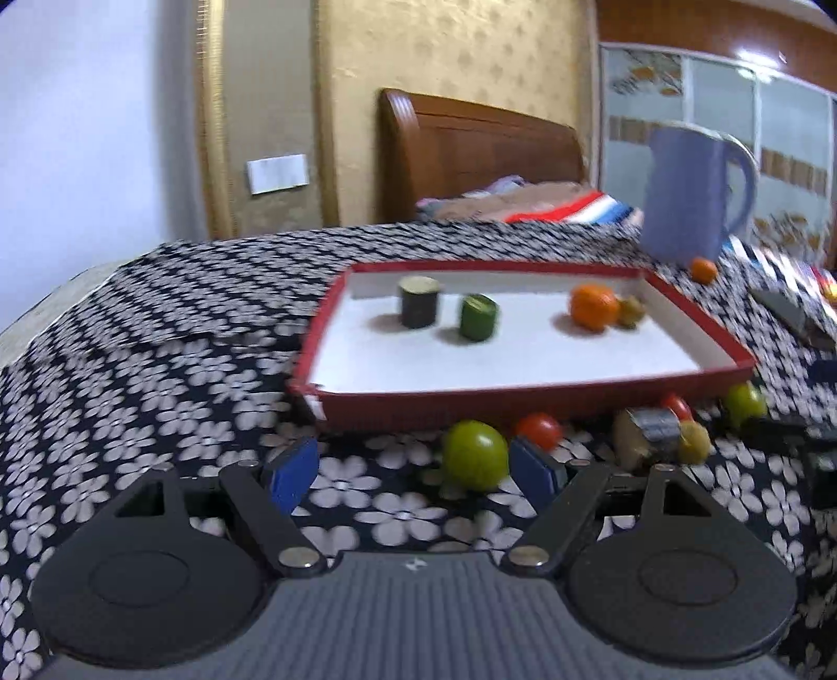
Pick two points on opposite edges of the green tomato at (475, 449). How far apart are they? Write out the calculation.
Actual span ≈ 3.3 cm
Edges: (475, 420), (475, 490)
Span in pixels = 490 - 420 = 70 px
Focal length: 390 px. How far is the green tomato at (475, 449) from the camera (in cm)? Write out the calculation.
Distance = focal length × actual span / span in pixels = 390 × 3.3 / 70 = 18.4 cm
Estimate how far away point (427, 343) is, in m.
0.297
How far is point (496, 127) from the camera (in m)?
1.543
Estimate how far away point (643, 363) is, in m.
0.269
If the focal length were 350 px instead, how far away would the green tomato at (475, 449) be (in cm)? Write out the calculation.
Distance = focal length × actual span / span in pixels = 350 × 3.3 / 70 = 16.5 cm
